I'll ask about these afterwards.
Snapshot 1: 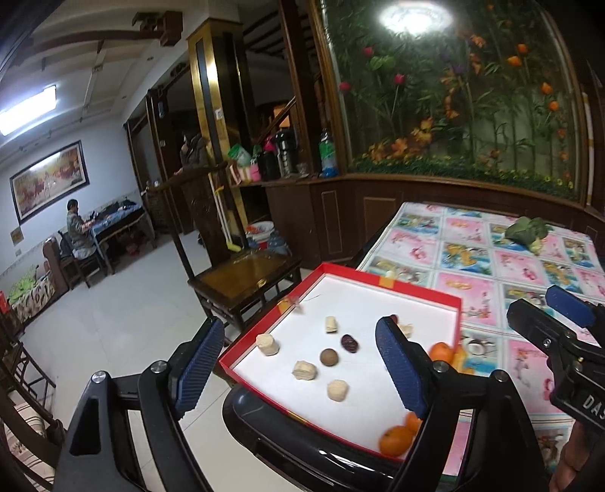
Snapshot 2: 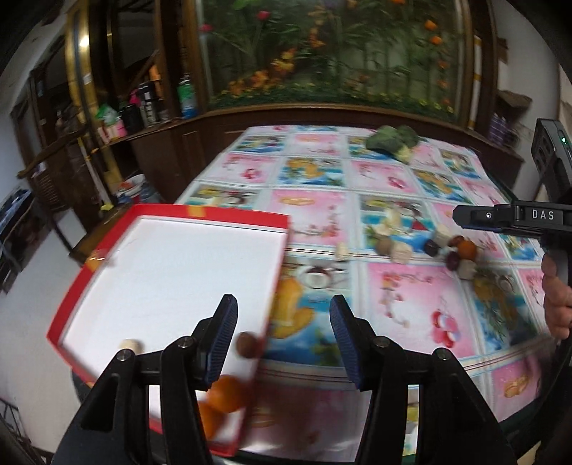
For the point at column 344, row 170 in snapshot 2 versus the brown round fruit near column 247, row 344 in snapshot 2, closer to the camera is the brown round fruit near column 247, row 344 in snapshot 2.
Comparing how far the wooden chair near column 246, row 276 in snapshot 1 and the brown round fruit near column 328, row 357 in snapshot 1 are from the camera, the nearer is the brown round fruit.
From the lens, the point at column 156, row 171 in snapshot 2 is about 143 cm away.
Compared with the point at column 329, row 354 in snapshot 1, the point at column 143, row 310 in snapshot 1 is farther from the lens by 150 cm.
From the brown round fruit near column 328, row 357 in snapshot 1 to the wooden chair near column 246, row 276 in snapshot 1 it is 85 cm.
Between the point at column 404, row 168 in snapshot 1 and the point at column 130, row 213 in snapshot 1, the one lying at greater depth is the point at column 130, row 213 in snapshot 1.
